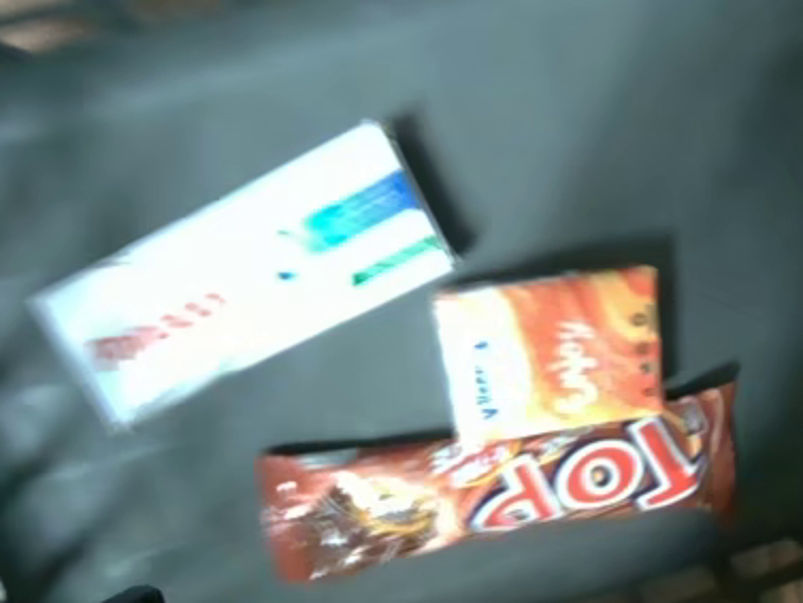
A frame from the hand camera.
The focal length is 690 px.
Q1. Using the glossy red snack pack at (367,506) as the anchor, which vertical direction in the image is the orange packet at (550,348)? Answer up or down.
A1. up

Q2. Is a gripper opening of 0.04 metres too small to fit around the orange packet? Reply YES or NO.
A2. YES

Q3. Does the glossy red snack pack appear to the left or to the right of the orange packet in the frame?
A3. left

